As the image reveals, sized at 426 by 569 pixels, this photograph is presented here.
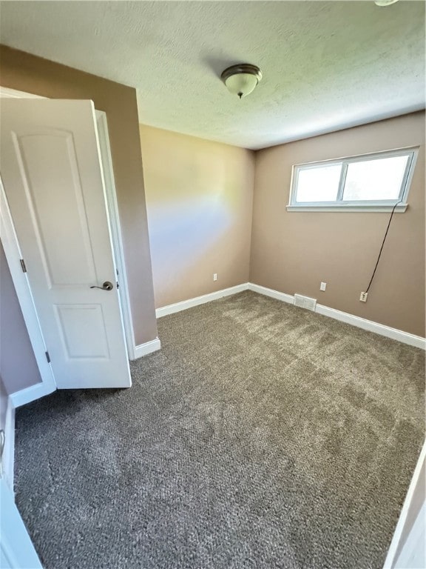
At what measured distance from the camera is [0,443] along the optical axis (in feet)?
4.20

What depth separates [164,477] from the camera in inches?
51.8

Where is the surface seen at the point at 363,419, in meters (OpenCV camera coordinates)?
(1.09, 0.98, 1.69)

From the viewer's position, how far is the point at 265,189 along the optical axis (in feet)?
11.9

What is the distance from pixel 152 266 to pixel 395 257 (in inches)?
112

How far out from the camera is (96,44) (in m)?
1.33

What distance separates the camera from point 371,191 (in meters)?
2.66

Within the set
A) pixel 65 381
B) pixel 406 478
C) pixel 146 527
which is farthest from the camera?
pixel 65 381

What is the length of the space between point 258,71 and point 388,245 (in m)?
2.18

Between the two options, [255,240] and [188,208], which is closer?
[188,208]

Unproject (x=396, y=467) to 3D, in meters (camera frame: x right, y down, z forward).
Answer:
(1.09, 1.08, 1.38)

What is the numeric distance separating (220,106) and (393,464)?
115 inches

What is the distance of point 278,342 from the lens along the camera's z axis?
8.57 feet

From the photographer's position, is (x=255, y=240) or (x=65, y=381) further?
(x=255, y=240)

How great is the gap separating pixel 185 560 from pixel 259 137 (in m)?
3.73

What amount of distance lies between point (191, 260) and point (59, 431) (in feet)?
7.75

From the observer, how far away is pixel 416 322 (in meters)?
2.51

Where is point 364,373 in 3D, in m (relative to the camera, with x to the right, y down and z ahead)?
(1.40, 0.82, 2.15)

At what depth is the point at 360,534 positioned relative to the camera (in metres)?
1.10

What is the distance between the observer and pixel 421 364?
7.44 ft

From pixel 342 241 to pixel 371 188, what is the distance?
65cm

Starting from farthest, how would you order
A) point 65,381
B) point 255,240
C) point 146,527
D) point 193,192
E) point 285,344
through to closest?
point 255,240 > point 193,192 > point 285,344 > point 65,381 > point 146,527

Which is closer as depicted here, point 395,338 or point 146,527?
point 146,527
